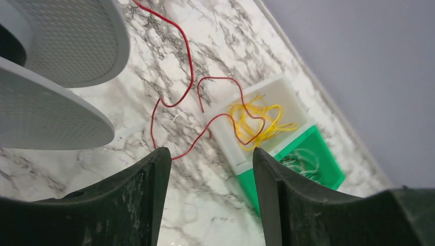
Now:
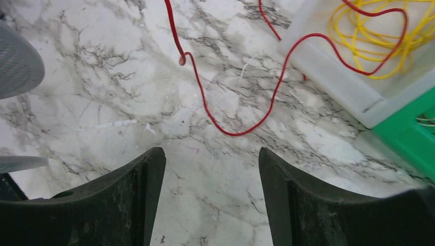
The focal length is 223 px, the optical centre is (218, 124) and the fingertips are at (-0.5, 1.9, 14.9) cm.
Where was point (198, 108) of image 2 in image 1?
[136, 132]
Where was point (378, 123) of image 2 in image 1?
[241, 173]
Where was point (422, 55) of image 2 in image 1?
[263, 145]
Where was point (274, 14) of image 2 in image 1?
[202, 91]
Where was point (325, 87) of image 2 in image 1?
[221, 145]
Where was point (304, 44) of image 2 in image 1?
[220, 118]
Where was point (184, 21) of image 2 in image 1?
[143, 65]
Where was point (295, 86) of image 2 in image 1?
[203, 139]
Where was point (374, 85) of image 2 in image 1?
[242, 152]
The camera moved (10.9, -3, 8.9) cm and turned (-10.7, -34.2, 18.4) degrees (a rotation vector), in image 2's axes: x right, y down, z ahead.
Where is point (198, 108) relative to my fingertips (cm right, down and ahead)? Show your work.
In image 1: (136, 132)
Lens distortion: small
With the camera's turn undone = (136, 132) rotated by (10.7, 34.2, -18.4) degrees = (271, 93)
Shift in x = 271 - 198 = 73 px
Pixels from centre = 271 - 218 = 53 px
Depth = (focal length × move right - pixels from centre × move ahead) / shift = (223 × 10.9 - 53 × 8.9) / 73 = (2430.7 - 471.7) / 73 = 1959 / 73 = 26.8 cm
Right of the camera = (x - centre x) × depth / focal length = (198 - 218) × 26.8 / 223 = -2.4 cm
Down from the camera = (y - centre y) × depth / focal length = (108 - 124) × 26.8 / 223 = -1.9 cm
Offset = (right, down, depth) - fingertips = (-2.4, -1.9, 26.8) - (-0.5, 1.9, 14.9) = (-1.9, -3.8, 11.9) cm
Between the fingers? no
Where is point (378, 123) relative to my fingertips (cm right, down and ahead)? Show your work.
In image 1: (241, 173)
Lens distortion: small
With the camera's turn undone = (241, 173) rotated by (10.7, 34.2, -18.4) degrees = (414, 100)
Shift in x = 414 - 378 = 36 px
Pixels from centre = 414 - 218 = 196 px
Depth = (focal length × move right - pixels from centre × move ahead) / shift = (223 × 10.9 - 196 × 8.9) / 36 = (2430.7 - 1744.4) / 36 = 686.3 / 36 = 19.1 cm
Right of the camera = (x - centre x) × depth / focal length = (378 - 218) × 19.1 / 223 = 13.7 cm
Down from the camera = (y - centre y) × depth / focal length = (123 - 124) × 19.1 / 223 = -0.1 cm
Offset = (right, down, depth) - fingertips = (13.7, -0.1, 19.1) - (-0.5, 1.9, 14.9) = (14.2, -2.0, 4.2) cm
Between the fingers? no
